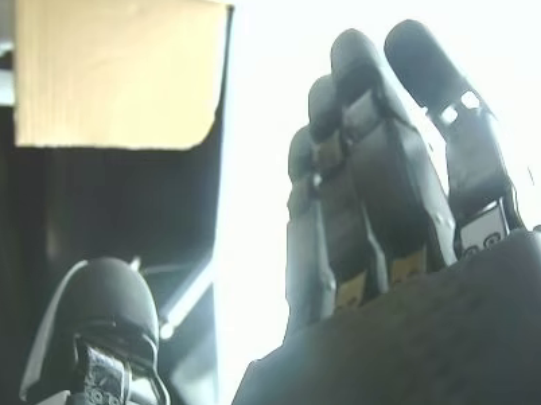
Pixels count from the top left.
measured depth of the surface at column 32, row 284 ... 867 mm.
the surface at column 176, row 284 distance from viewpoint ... 578 mm.
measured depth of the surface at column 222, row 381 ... 639 mm.
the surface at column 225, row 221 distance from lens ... 591 mm.
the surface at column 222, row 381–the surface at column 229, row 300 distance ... 125 mm.
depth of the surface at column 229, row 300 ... 615 mm.
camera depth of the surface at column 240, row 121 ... 560 mm.
